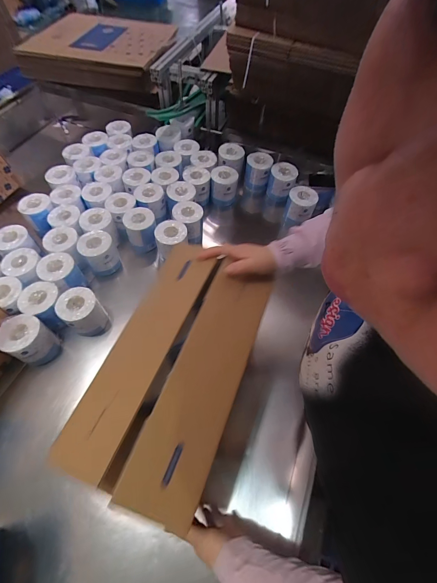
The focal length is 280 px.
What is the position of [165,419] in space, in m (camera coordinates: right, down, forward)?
(-0.073, 0.175, 0.386)

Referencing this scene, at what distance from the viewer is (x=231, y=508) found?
62.2cm

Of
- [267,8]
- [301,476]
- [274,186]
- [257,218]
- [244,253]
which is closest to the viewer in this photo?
[244,253]

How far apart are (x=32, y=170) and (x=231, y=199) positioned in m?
1.036

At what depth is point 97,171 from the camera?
1.062 m

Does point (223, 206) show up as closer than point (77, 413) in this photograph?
No

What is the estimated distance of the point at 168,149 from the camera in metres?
1.192

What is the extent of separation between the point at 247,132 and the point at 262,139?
77 millimetres

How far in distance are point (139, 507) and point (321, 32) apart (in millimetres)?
1321

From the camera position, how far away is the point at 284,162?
3.771 ft

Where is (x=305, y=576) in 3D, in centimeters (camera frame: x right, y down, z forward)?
(10.7, 34.9, 34.7)

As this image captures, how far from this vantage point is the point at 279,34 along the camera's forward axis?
88.3 centimetres

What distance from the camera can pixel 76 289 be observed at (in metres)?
0.757

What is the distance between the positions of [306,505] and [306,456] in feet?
0.462

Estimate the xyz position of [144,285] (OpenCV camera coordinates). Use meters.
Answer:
(-0.245, -0.019, 0.940)

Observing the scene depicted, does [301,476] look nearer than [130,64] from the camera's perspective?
Yes

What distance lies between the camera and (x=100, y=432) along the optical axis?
362 millimetres

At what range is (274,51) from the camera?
0.890 metres

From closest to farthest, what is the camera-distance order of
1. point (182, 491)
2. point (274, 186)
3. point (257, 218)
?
1. point (182, 491)
2. point (274, 186)
3. point (257, 218)

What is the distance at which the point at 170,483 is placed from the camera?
34.6 cm

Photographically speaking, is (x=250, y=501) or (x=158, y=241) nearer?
(x=250, y=501)

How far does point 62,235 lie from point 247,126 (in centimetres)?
82.8

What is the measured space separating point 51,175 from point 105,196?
0.752 ft
